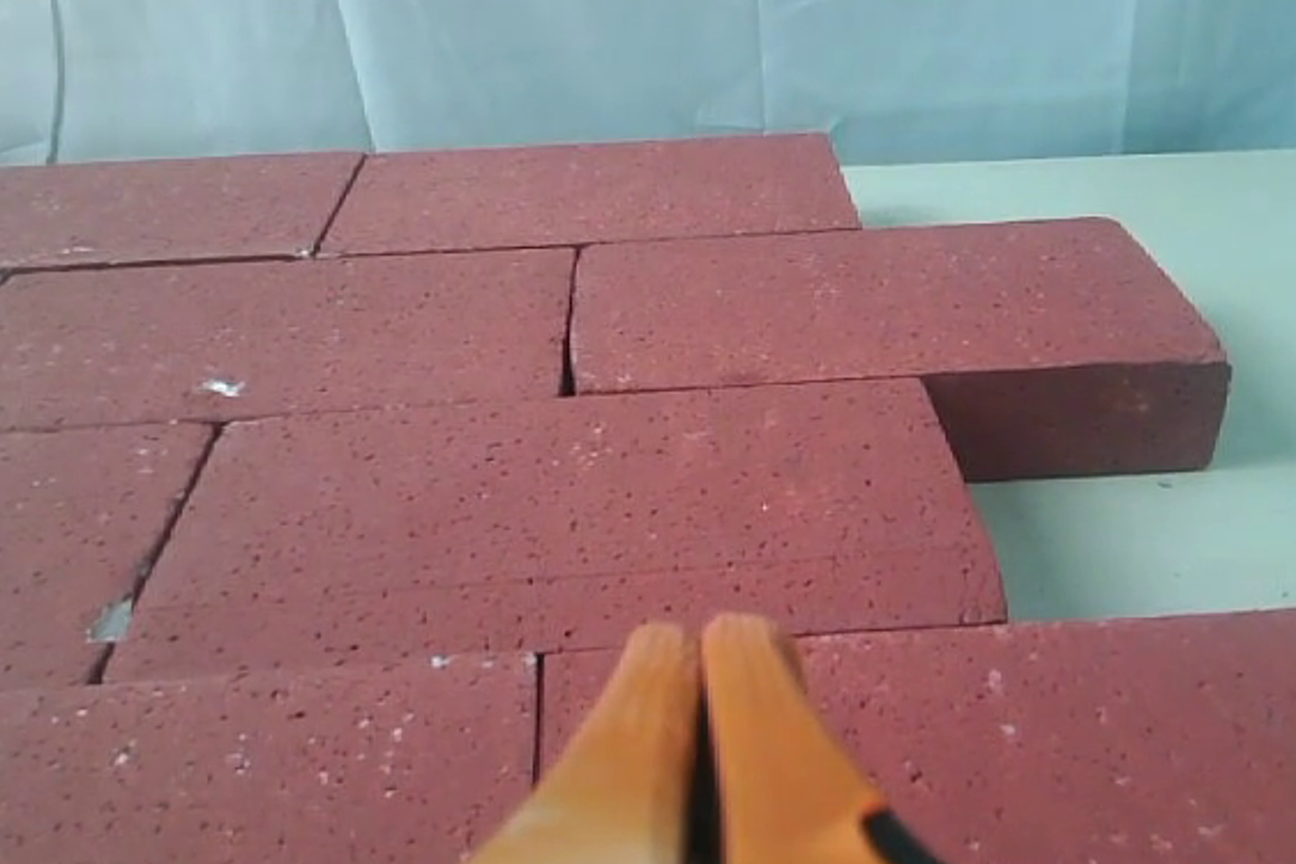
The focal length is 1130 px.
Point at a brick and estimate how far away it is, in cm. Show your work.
Pixel: (1066, 360)
Opposite edges: (576, 375), (1216, 339)
Apparent span = √((1216 - 576)² + (375 - 339)²) = 641 px
Actual span ≈ 22.9 cm
Distance from the camera = focal length × actual span / apparent span = 1130 × 22.9 / 641 = 40.4 cm
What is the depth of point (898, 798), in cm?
25.2
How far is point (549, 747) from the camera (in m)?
0.265
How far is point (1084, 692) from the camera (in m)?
0.276
